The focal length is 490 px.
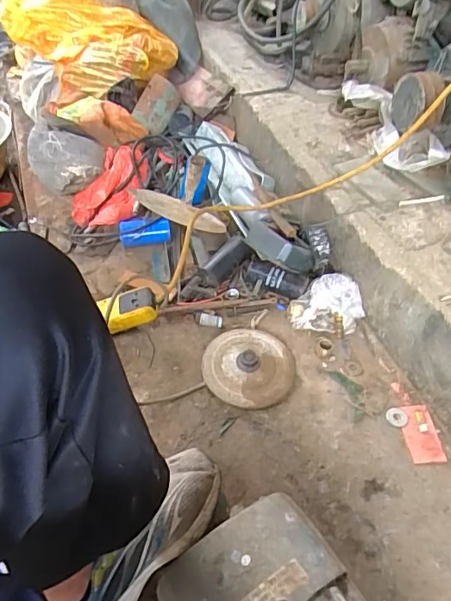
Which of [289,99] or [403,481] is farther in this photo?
[289,99]

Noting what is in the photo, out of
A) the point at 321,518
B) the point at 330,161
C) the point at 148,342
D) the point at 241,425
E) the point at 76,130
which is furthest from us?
the point at 76,130

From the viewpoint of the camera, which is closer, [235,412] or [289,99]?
[235,412]

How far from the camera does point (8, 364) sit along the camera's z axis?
9.43 inches

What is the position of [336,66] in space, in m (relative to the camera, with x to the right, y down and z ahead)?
(0.252, -0.530, 1.103)

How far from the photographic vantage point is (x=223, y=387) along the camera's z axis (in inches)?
30.04

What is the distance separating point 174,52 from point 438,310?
973mm

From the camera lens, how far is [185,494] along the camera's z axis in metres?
0.59

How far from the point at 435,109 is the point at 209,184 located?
466mm

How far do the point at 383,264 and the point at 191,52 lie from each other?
908 mm

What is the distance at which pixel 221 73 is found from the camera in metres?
1.29

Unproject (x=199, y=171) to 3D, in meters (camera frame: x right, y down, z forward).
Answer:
(-0.051, -0.253, 0.948)

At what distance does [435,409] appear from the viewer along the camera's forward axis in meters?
0.75

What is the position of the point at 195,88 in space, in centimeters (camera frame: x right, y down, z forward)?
(-8.2, -57.7, 131.2)

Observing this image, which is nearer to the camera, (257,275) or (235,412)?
(235,412)

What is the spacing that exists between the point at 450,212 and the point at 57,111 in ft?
2.89

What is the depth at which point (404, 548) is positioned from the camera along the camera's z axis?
62.4cm

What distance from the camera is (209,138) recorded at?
1140mm

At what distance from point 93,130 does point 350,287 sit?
68.4 cm

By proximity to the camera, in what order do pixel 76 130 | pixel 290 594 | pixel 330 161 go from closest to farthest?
pixel 290 594
pixel 330 161
pixel 76 130

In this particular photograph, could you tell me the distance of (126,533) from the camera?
0.47 metres

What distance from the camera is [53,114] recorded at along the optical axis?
1.13m

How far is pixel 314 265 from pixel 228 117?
0.51 m
